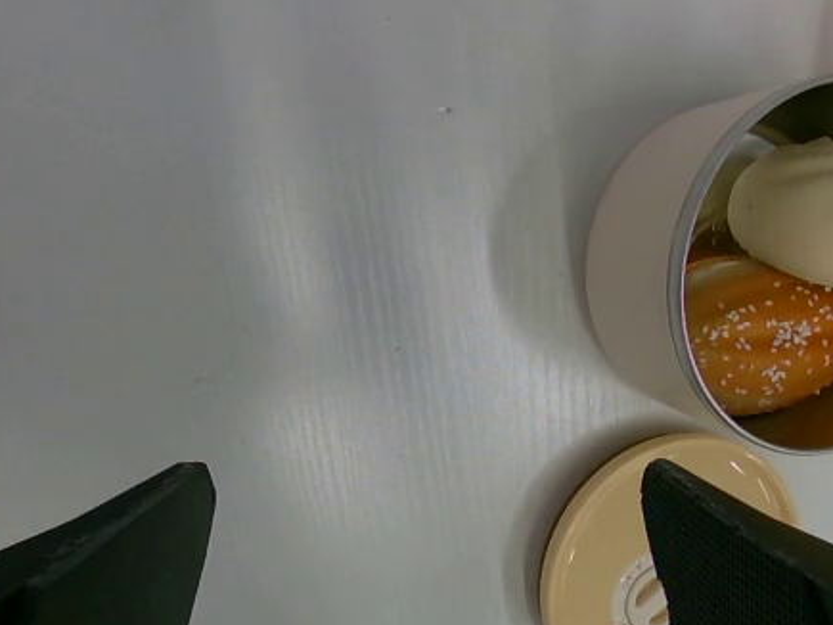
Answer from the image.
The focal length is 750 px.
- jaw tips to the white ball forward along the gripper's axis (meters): 0.11
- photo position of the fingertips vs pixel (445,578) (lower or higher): higher
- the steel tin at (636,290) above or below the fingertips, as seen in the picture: above
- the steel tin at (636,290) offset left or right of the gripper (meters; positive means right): 0.07
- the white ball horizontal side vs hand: right
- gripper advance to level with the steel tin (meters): 0.09
